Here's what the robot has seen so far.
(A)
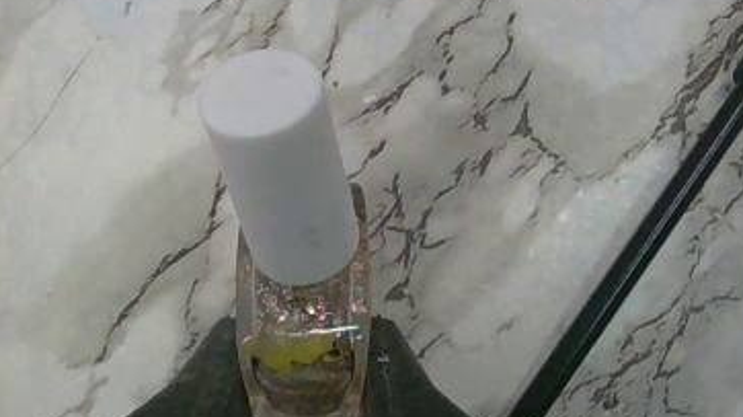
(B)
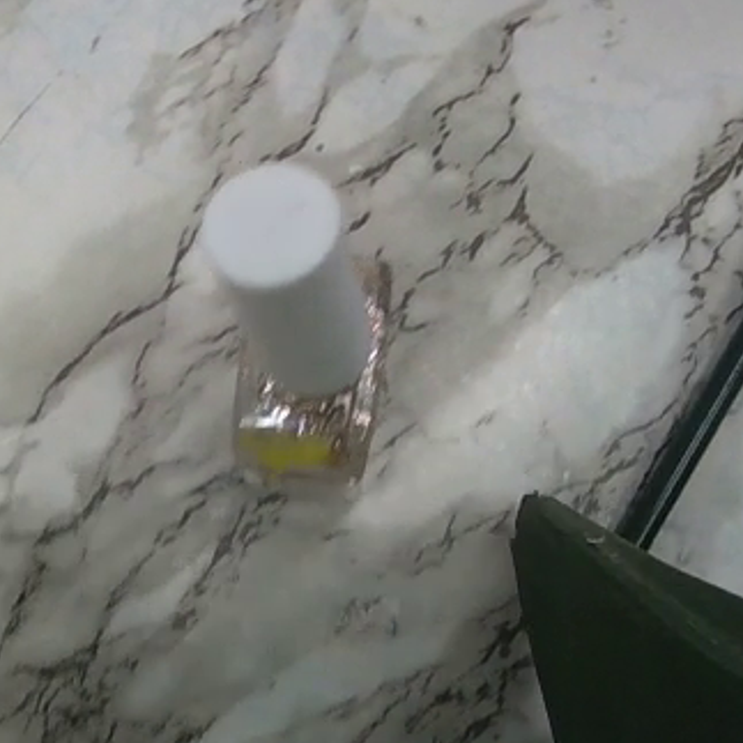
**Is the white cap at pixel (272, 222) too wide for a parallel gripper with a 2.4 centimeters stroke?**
No.

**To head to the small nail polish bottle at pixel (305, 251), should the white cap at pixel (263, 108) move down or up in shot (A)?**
down

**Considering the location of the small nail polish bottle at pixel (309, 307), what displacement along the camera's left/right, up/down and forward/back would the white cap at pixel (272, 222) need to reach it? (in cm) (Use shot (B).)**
right 0.4, then down 0.9, then forward 0.4

